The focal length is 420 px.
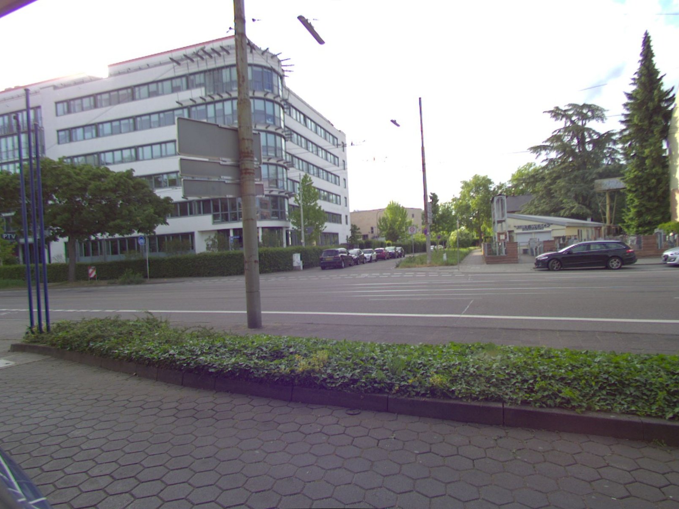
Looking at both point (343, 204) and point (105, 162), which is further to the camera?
point (343, 204)

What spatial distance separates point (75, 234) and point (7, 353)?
2954 centimetres

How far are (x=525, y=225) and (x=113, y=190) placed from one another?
36870mm

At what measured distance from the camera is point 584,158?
73.3 metres

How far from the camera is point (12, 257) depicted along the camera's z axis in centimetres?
4626

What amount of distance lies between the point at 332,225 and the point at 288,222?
24.7 m

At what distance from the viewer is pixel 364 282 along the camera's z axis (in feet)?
70.6

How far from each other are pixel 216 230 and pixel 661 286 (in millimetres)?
36355

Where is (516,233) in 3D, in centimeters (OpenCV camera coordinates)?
(1790, -208, 4293)

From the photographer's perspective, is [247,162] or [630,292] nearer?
[247,162]

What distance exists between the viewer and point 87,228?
31.2 m

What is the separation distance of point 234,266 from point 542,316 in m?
25.7

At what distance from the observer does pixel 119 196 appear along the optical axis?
3022 centimetres

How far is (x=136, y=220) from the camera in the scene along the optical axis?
3020 centimetres

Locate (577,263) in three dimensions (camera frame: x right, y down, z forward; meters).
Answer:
(12.74, 0.45, 22.73)

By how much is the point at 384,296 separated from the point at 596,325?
7.24 m

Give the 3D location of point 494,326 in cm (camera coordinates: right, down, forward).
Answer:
(326, 148, 890)

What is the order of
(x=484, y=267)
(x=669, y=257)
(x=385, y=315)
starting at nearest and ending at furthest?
(x=385, y=315) → (x=669, y=257) → (x=484, y=267)

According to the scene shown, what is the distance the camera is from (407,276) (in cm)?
2398

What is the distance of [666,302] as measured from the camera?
410 inches

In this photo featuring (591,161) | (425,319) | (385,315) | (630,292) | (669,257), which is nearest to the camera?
(425,319)

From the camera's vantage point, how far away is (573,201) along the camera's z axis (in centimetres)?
6615
